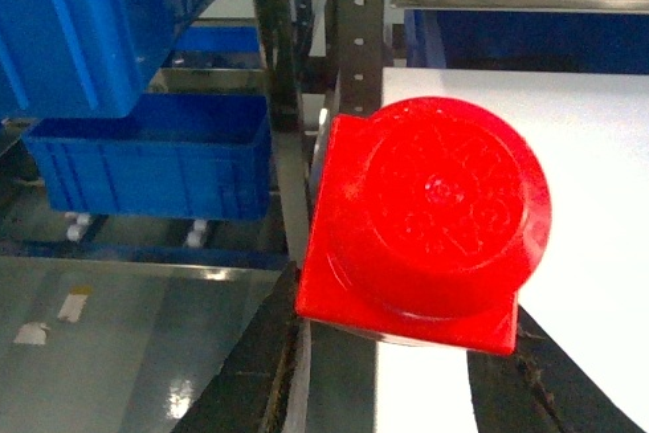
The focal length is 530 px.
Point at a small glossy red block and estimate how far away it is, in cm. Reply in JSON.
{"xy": [431, 227], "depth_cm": 6.5}
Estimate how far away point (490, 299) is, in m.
0.064
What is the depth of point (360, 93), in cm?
67.2
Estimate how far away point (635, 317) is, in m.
0.310
